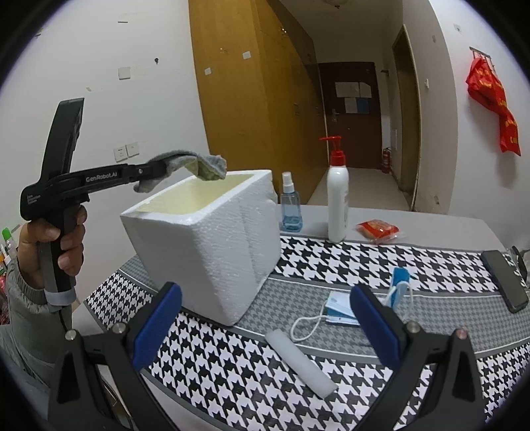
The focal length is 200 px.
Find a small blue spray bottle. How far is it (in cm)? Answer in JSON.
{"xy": [290, 199], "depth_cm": 41.9}
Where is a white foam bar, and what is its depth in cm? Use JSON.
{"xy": [308, 371], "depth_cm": 17.2}
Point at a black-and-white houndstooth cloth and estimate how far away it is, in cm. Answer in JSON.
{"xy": [350, 264], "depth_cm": 32.4}
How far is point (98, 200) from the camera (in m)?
0.830
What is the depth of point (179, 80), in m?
1.147
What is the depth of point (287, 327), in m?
0.240
